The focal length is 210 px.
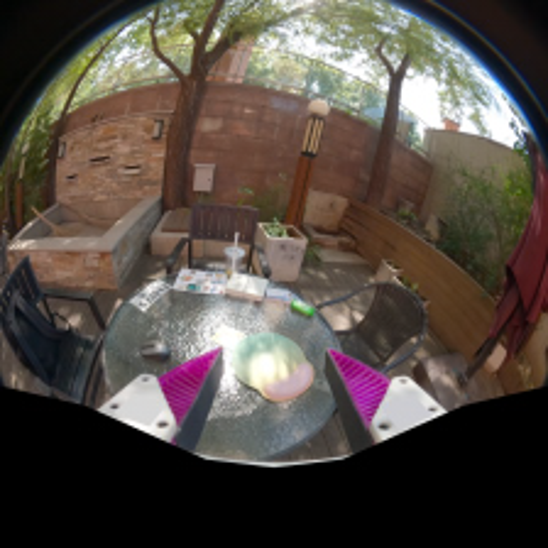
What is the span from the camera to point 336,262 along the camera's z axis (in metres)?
3.015

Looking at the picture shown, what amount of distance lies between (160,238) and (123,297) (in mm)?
851

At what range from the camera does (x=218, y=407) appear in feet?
1.427

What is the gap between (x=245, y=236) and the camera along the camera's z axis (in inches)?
59.36

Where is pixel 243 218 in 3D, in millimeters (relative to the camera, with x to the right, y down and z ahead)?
(-218, -382, 1463)

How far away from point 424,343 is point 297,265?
5.621 ft

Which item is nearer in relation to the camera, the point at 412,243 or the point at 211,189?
the point at 412,243

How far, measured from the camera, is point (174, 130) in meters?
2.286

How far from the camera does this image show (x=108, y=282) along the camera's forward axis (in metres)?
1.549

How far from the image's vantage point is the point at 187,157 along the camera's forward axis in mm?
2861

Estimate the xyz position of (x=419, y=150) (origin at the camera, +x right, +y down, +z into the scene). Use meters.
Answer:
(3.418, -2.893, 3.478)

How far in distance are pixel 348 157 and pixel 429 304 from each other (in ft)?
9.529

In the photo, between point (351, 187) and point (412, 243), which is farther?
point (351, 187)

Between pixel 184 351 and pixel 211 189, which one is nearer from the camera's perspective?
pixel 184 351

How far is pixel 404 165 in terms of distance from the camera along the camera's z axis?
3.641 metres

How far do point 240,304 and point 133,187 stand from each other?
320.4 cm

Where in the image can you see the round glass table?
(148, 343)

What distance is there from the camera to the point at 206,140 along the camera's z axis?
280.1cm
